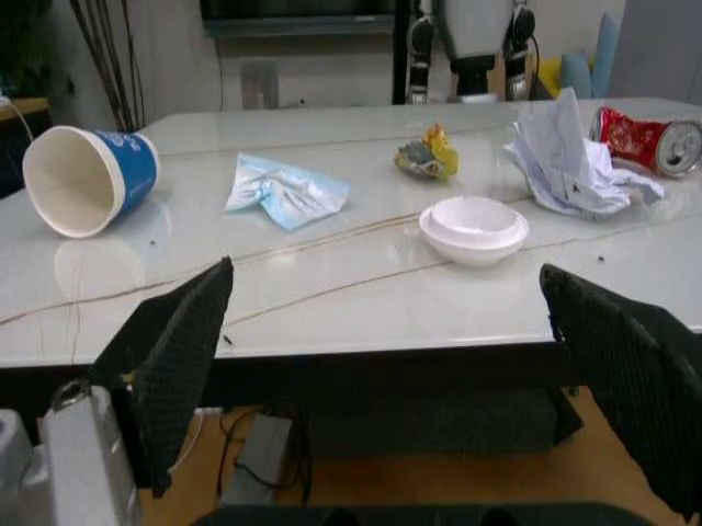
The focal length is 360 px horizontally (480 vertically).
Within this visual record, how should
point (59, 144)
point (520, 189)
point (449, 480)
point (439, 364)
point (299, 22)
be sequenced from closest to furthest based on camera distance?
point (439, 364)
point (59, 144)
point (520, 189)
point (449, 480)
point (299, 22)

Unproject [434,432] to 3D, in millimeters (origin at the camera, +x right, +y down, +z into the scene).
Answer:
(262, 392, 1081)

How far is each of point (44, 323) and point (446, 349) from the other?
0.293 meters

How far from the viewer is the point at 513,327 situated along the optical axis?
244 mm

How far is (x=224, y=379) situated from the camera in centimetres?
23.9

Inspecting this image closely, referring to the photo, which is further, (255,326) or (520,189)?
(520,189)

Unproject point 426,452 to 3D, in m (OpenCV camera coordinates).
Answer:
(0.240, 0.447, 1.103)

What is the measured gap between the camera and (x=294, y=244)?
13.58 inches

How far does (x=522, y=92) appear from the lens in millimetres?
1093

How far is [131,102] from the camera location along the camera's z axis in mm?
2326

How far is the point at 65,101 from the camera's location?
2413mm

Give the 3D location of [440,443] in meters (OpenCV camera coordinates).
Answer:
(0.282, 0.422, 1.092)

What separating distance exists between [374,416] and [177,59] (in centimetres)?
222.7

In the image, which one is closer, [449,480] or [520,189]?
[520,189]

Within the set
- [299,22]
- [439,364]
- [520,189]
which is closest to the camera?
[439,364]

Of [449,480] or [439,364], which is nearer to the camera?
[439,364]

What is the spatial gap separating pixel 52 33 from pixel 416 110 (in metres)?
2.650

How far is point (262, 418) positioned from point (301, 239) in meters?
0.936

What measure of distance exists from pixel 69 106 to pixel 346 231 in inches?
115.48

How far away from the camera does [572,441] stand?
3.720 feet

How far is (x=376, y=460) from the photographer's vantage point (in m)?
1.097

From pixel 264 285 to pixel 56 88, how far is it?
2.963 m

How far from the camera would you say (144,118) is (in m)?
2.407
